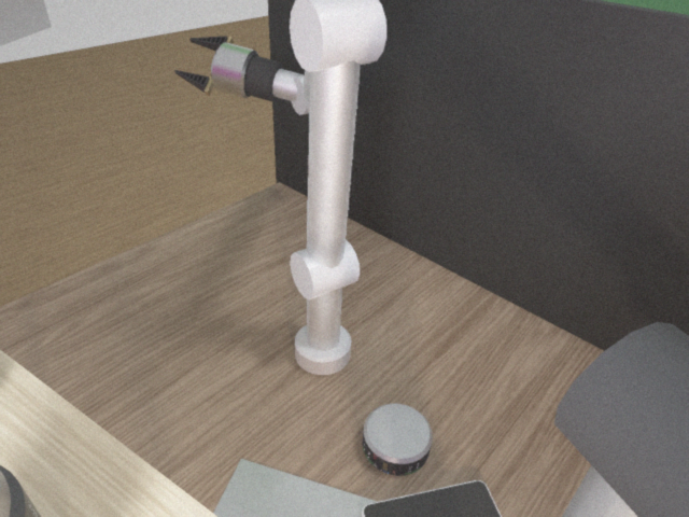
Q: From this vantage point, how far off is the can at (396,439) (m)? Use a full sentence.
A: Seen from the camera, the can at (396,439) lies at a depth of 0.616 m.
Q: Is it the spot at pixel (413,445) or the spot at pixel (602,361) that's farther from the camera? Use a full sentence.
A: For the spot at pixel (413,445) versus the spot at pixel (602,361), the deeper object is the spot at pixel (413,445).
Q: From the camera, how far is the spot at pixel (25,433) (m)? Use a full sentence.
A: The range from the camera to the spot at pixel (25,433) is 0.330 m.
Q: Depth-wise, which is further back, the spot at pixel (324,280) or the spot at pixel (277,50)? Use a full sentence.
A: Between the spot at pixel (324,280) and the spot at pixel (277,50), the object deeper in the scene is the spot at pixel (277,50).
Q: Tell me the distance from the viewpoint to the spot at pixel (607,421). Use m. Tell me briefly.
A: The depth of the spot at pixel (607,421) is 0.188 m.
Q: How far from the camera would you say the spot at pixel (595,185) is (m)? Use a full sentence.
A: The spot at pixel (595,185) has a depth from the camera of 0.694 m.
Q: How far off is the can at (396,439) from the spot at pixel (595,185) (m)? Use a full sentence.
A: As the crow flies, the spot at pixel (595,185) to the can at (396,439) is 0.430 m.
